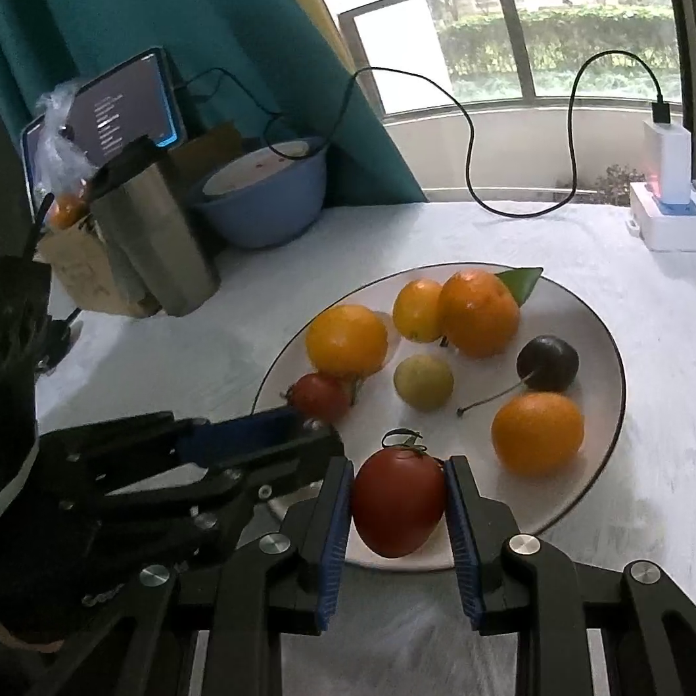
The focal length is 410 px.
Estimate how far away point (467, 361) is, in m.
0.211
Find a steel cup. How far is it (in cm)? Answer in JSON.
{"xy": [160, 234], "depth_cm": 29.8}
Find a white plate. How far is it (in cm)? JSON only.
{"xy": [606, 352], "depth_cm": 16.2}
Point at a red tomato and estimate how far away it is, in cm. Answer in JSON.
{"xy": [398, 500], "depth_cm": 10.6}
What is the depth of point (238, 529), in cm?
10.9
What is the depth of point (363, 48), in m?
1.524
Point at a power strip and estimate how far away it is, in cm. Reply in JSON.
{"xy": [692, 221], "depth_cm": 21.5}
